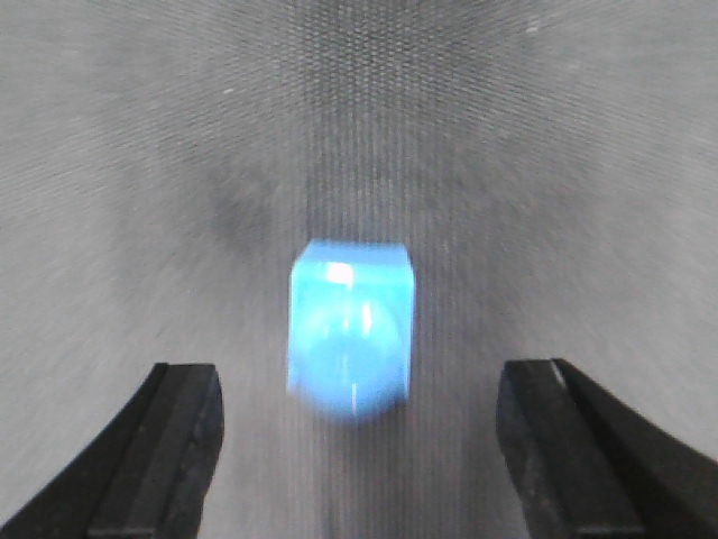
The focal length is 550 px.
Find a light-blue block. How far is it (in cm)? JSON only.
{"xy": [352, 289], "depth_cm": 13.7}
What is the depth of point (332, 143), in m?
0.16
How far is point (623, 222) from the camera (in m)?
0.16
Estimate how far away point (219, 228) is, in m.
0.16
